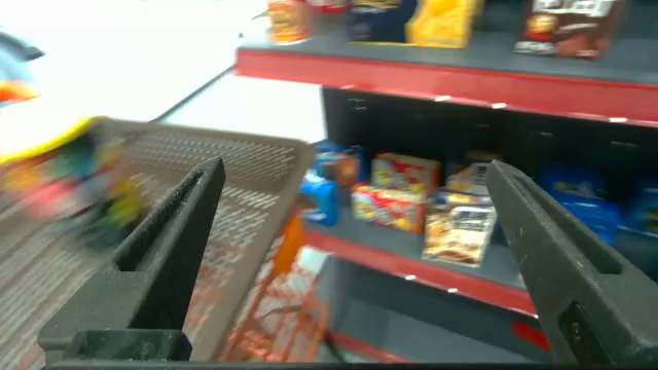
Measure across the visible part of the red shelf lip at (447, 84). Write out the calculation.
Actual size ≈ 3.8 cm
Opposite edges: (446, 101), (449, 67)
Size in the image = √((449 − 446)² + (101 − 67)²) = 34 px
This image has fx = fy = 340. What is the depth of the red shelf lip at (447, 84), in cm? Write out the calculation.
Distance from the camera = focal length × actual size ÷ size in the image = 340 × 3.8 ÷ 34 = 38.0 cm
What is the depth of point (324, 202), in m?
0.670
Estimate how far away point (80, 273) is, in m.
0.341
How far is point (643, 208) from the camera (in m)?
0.576
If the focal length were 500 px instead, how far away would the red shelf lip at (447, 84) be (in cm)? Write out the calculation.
Distance from the camera = focal length × actual size ÷ size in the image = 500 × 3.8 ÷ 34 = 55.9 cm
